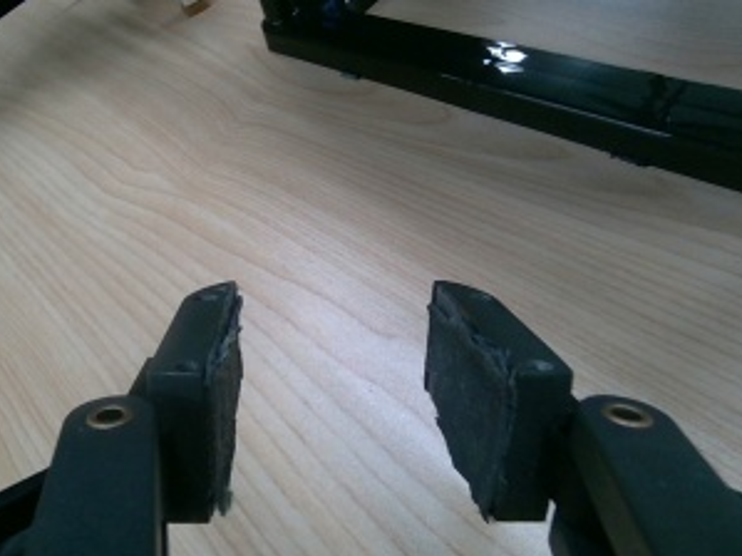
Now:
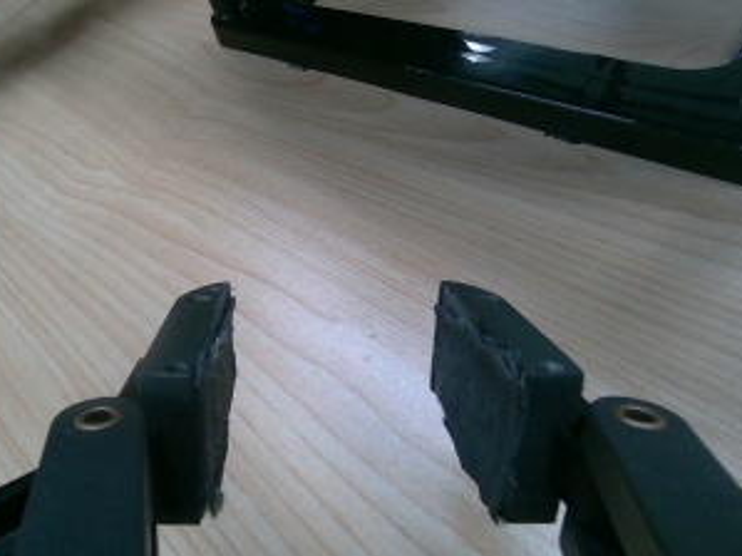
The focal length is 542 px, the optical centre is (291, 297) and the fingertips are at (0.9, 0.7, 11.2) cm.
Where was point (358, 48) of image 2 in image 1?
[414, 59]
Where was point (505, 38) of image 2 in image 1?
[558, 53]
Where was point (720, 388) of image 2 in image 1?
out of view
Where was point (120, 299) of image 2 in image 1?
[167, 303]
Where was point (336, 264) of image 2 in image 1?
[391, 279]
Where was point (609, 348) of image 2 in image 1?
[682, 381]
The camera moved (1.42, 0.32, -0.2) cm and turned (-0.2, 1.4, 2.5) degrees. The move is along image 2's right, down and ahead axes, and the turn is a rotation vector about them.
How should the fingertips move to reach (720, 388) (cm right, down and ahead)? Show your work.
Match in image 1: out of view, so can't triangulate
Estimated depth ≈ 13.2 cm
Right of the camera ≈ 10.6 cm
Down from the camera ≈ 2.3 cm
Offset = (right, down, depth) − fingertips = (10.6, 2.3, 13.2) − (0.9, 0.7, 11.2) = (9.7, 1.6, 2.0) cm
If I closed now, would that point be between the fingertips? no
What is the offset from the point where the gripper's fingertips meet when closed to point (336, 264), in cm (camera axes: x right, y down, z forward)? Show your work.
Match in image 1: (391, 279)
Lens distortion: small
With the camera's turn undone = (391, 279) rotated by (0.2, -1.4, -2.5) degrees = (376, 273)
Parallax in x = 376 − 336 = 40 px
Pixels from centre = 376 − 291 = 85 px
Depth = (focal length × move right − pixels from centre × move ahead) / parallax = (542 × 1.42 − 85 × (-0.2)) / 40 = (769.64 − (-17)) / 40 = 786.64 / 40 = 19.7 cm
Right of the camera = (x − centre x) × depth / focal length = (336 − 291) × 19.7 / 542 = 1.6 cm
Down from the camera = (y − centre y) × depth / focal length = (264 − 297) × 19.7 / 542 = -1.2 cm
Offset = (right, down, depth) − fingertips = (1.6, -1.2, 19.7) − (0.9, 0.7, 11.2) = (0.7, -1.9, 8.5) cm
If I closed now, would that point be between the fingertips? no
